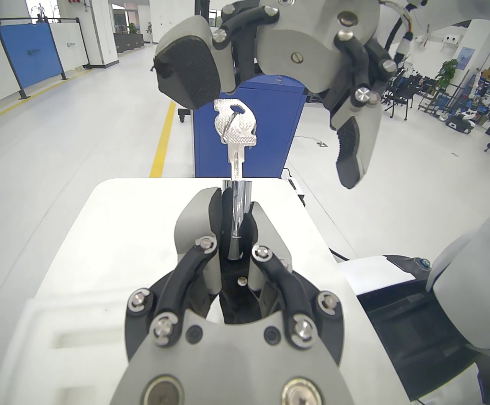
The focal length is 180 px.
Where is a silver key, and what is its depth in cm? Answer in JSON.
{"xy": [235, 128], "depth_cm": 11.1}
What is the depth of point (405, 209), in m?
1.704
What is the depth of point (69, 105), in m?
2.569
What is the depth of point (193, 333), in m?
0.060
